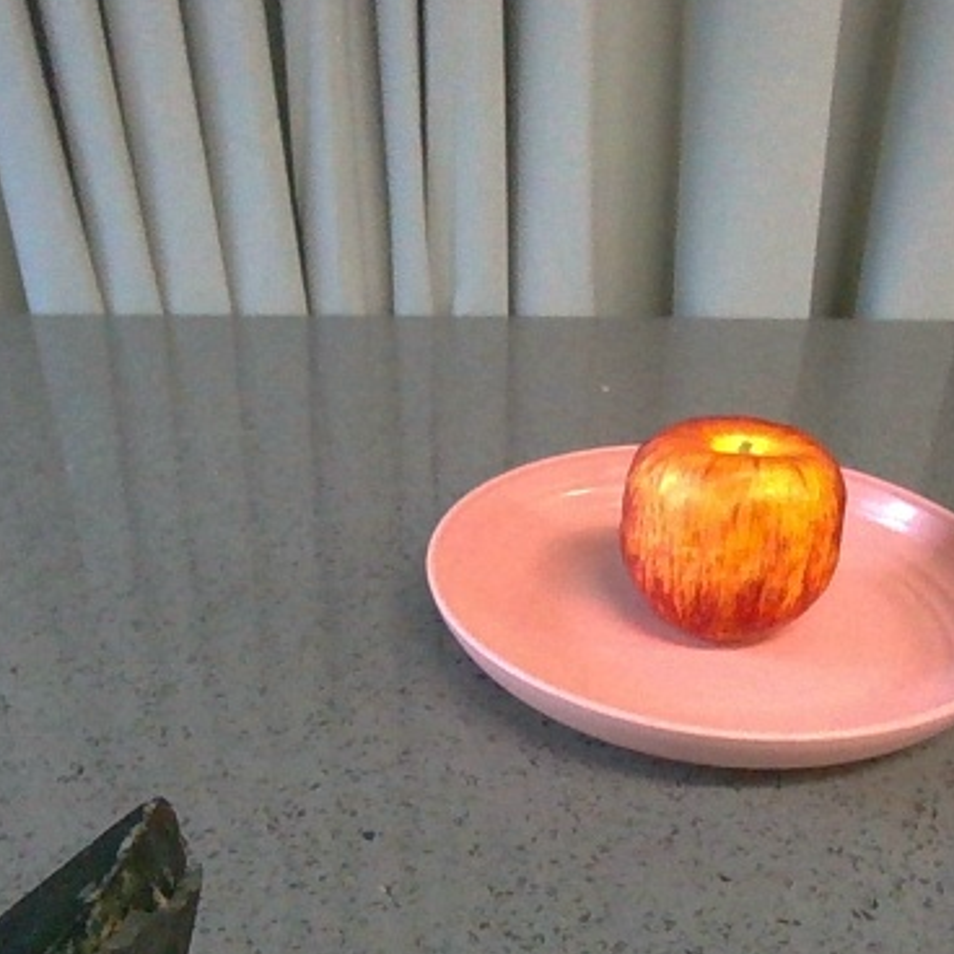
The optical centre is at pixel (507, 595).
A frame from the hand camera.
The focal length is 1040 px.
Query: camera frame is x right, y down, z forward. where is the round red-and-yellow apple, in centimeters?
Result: (6.4, -2.7, 29.3)
